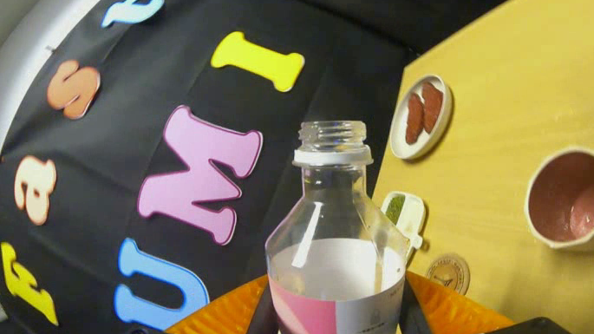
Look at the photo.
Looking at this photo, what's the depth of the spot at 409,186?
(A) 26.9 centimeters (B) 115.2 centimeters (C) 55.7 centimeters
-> C
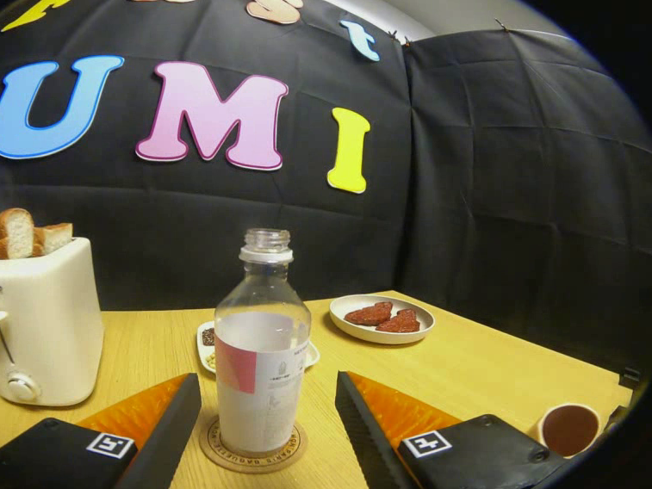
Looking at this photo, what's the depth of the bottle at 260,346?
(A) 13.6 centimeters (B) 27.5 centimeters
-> A
